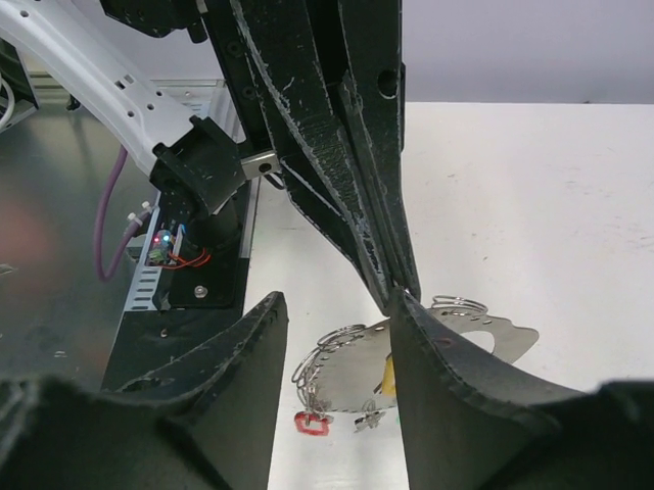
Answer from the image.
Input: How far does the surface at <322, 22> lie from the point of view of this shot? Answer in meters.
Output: 0.141 meters, roughly.
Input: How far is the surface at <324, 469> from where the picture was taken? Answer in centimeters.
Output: It's 37.8 centimeters away.
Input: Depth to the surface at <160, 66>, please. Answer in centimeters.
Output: Roughly 71.2 centimeters from the viewpoint.
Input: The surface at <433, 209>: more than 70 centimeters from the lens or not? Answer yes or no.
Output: No.
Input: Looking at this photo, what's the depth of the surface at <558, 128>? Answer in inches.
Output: I'd estimate 25.1 inches.
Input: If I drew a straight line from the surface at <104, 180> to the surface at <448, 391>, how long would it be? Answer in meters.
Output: Roughly 0.602 meters.
